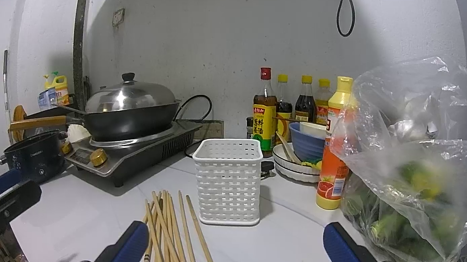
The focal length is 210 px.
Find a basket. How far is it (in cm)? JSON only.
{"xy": [229, 182], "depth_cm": 29.7}
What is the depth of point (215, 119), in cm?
77.1
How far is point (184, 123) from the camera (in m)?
0.696
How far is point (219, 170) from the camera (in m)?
0.290
